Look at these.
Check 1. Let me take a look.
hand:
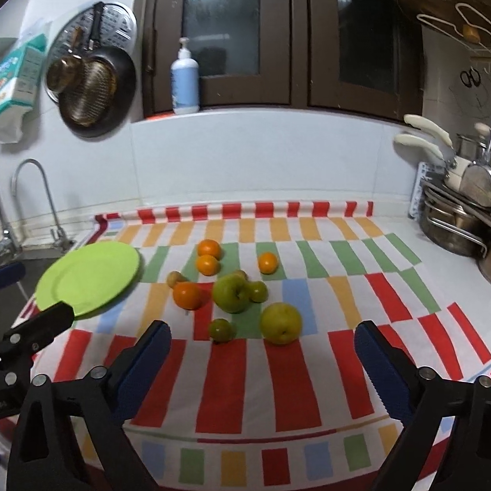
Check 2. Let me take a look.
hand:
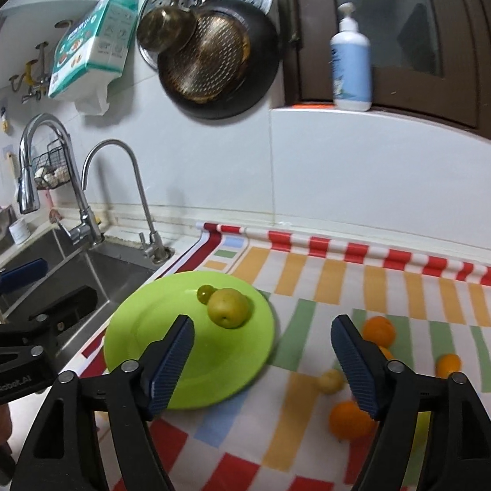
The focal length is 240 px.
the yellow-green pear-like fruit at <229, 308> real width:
5 centimetres.
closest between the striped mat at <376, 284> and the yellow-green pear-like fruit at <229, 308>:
The yellow-green pear-like fruit.
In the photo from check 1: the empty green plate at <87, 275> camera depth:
35 centimetres.
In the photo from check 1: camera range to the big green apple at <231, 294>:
29 centimetres.
